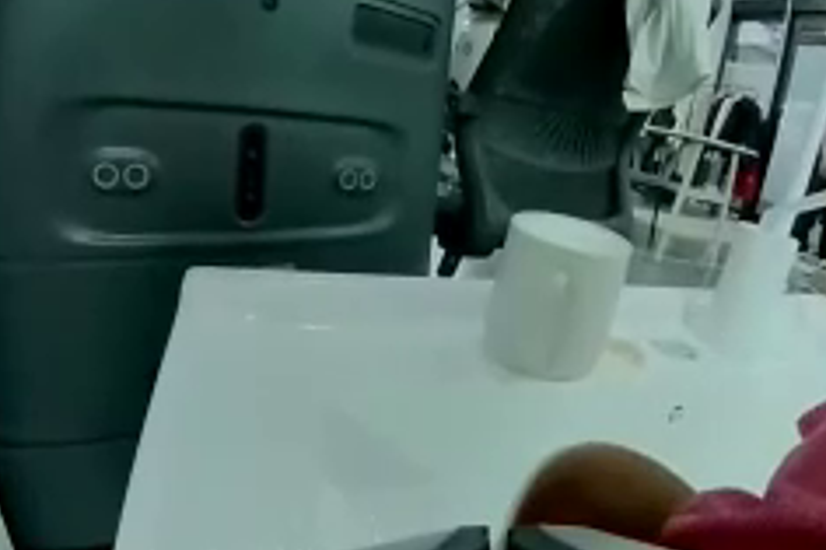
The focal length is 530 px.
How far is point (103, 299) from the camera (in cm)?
40.8
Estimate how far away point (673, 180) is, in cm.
351.4
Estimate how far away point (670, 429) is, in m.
0.33
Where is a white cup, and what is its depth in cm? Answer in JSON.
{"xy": [561, 275], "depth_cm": 31.3}
